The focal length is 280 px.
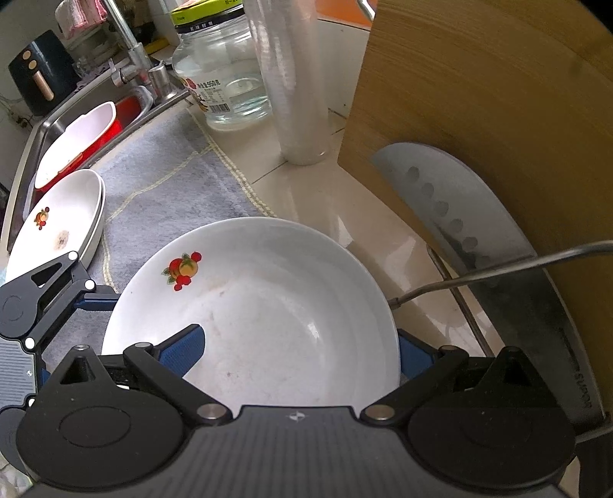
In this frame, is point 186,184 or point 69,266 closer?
point 69,266

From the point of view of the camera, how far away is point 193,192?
25.0 cm

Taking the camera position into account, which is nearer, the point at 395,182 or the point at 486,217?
the point at 486,217

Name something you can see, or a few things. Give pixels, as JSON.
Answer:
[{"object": "sink", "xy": [50, 126]}]

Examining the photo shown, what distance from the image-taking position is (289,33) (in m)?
0.145

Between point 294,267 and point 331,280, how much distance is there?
2.4 centimetres

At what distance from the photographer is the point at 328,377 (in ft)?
0.477

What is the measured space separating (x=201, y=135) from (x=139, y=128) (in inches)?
5.69

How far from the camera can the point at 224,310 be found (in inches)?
6.83

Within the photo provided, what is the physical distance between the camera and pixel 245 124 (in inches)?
11.40

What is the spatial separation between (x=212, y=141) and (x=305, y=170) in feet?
0.386

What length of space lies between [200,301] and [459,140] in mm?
169

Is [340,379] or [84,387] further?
[340,379]

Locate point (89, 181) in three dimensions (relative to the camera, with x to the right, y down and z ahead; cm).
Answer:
(-23.4, -9.2, 25.1)

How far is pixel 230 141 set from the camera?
0.928ft

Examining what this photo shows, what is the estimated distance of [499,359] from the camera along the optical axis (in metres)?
0.073

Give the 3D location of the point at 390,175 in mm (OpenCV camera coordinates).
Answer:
(48, -45, 137)

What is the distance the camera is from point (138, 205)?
25.8 centimetres
